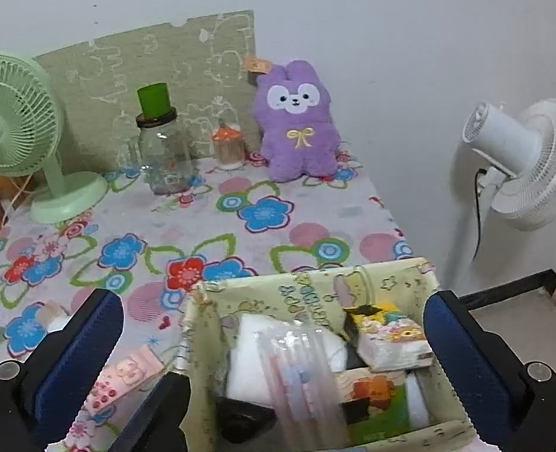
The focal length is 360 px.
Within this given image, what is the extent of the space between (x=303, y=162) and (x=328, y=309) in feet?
1.111

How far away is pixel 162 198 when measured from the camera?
60.3 centimetres

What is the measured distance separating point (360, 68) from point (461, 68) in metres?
0.239

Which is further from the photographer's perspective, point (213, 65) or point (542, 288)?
point (542, 288)

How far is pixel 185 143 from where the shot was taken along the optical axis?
0.596 metres

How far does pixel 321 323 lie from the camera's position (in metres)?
0.310

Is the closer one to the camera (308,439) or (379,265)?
(308,439)

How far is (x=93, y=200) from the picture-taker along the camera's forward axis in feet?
2.016

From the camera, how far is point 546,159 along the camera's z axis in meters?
0.540

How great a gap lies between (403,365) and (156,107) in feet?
1.651

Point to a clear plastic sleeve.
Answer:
(305, 381)

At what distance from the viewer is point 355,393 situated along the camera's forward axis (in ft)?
0.778

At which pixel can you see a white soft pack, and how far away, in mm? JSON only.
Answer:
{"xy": [252, 361], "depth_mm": 248}

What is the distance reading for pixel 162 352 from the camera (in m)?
0.349

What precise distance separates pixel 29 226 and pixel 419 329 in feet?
2.151

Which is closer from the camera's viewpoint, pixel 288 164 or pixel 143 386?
pixel 143 386

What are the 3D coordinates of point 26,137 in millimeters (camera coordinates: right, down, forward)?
(-385, -125, 449)

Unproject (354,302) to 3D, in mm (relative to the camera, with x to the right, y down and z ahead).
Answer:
(64, 65, 298)

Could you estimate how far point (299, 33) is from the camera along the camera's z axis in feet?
1.987
